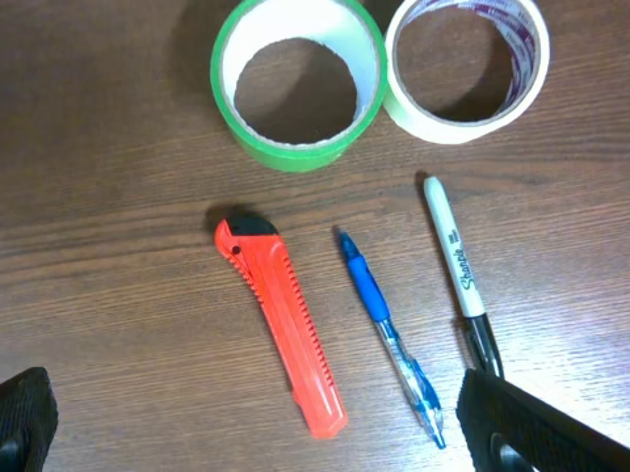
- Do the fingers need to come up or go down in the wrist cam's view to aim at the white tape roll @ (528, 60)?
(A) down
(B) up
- (B) up
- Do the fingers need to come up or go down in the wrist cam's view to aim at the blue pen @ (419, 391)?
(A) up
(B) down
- (B) down
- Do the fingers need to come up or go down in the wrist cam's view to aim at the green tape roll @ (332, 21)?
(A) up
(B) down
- (A) up
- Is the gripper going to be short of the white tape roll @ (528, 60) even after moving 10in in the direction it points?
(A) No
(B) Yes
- (A) No
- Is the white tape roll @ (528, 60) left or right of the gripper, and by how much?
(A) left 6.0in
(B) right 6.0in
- (B) right 6.0in
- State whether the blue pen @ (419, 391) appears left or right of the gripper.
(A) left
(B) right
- (B) right
